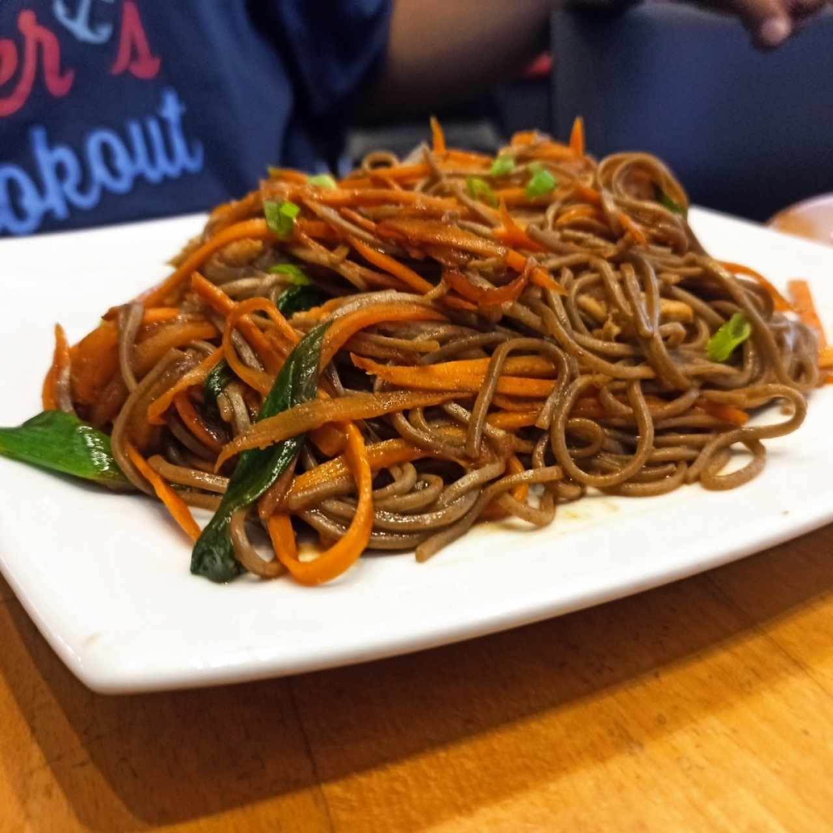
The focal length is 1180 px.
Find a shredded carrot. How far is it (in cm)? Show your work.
Position in the image: (324, 416)
Edges: (224, 446), (451, 393)
Apparent size = sqrt((451 - 224)^2 + (446 - 393)^2) = 233 px
Real size: about 6.2 cm
Depth = focal length * real size / apparent size = 1180 * 6.2 / 233 = 31.4 cm
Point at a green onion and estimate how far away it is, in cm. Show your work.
Position in the image: (258, 461)
Edges: (205, 576), (328, 321)
Apparent size = sqrt((328 - 205)^2 + (576 - 321)^2) = 283 px
Real size: about 7.5 cm
Depth = focal length * real size / apparent size = 1180 * 7.5 / 283 = 31.3 cm
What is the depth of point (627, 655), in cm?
29.4
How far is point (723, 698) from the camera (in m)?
0.280
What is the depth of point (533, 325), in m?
0.353
